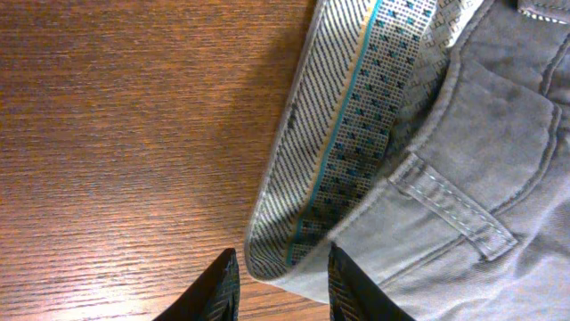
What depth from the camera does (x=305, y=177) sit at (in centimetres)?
12.5

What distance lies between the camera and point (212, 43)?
0.109 meters

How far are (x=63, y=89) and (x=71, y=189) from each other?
0.127ft

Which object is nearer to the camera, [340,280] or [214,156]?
[340,280]

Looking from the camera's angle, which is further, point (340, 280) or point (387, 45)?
point (387, 45)

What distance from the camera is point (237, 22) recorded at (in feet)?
0.357

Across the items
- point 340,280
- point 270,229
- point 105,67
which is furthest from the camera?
point 270,229

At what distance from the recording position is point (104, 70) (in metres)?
0.106

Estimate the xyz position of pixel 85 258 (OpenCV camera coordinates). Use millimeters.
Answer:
(-85, 41, 122)

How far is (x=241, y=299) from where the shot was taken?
0.137 metres

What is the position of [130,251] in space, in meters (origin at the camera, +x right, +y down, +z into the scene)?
(-0.067, 0.039, 0.124)

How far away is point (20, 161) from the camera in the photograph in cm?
10.9

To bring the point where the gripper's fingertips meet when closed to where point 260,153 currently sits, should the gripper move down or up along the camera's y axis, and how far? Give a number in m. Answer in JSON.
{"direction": "up", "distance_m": 0.037}

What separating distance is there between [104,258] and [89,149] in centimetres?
4.8

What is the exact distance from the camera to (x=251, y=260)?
0.419 feet

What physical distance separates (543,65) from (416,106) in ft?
0.191

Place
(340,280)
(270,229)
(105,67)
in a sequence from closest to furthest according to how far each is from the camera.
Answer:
(340,280), (105,67), (270,229)

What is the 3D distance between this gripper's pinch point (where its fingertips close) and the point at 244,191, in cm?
4.0

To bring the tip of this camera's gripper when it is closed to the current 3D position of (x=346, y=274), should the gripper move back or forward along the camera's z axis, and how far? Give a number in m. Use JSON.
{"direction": "back", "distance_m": 0.022}

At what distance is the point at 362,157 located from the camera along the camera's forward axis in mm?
126

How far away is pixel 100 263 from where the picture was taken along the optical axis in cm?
12.3

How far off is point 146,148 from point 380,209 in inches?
3.59

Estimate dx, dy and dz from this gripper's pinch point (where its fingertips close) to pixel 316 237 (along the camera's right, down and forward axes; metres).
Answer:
(0.015, 0.001, 0.035)

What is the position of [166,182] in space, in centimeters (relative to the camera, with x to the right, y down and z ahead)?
(-4.9, 0.9, 11.9)

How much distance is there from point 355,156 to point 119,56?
101 millimetres

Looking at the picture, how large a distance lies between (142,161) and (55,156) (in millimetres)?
32
